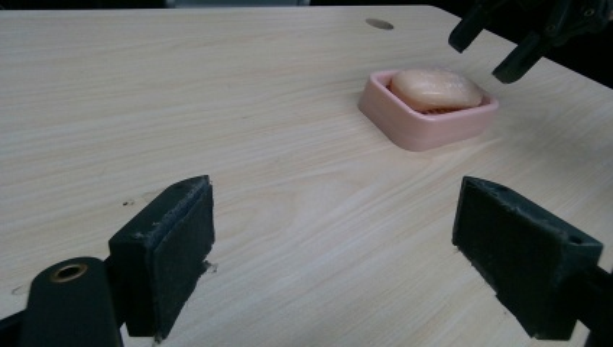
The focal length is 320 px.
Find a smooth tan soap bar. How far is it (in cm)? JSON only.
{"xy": [435, 90], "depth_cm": 28.4}
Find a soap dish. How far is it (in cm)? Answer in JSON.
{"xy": [419, 132], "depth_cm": 27.1}
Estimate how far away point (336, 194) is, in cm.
22.9
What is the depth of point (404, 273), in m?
0.192
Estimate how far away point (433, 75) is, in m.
0.298
